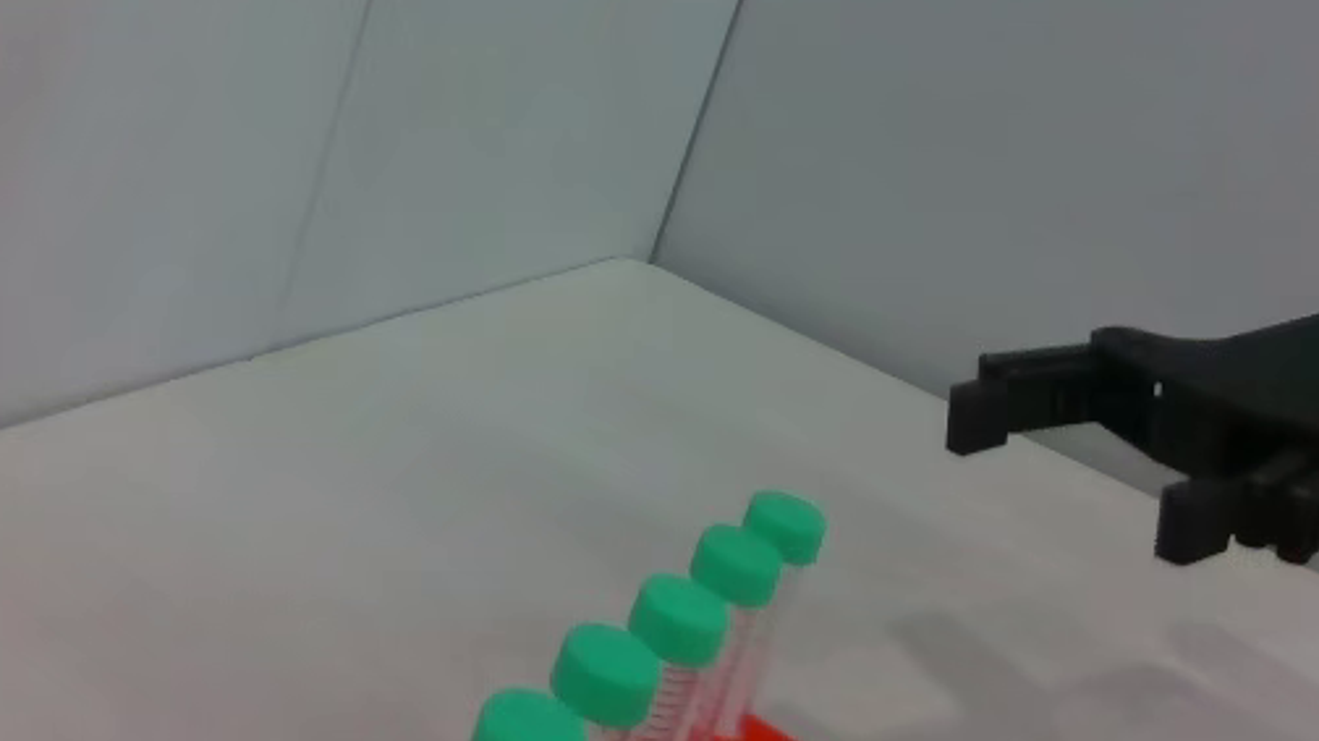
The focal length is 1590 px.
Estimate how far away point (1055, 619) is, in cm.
68.5
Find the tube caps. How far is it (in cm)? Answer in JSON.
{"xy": [681, 616], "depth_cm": 35.3}
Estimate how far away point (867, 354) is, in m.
0.939
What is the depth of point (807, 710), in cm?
55.5
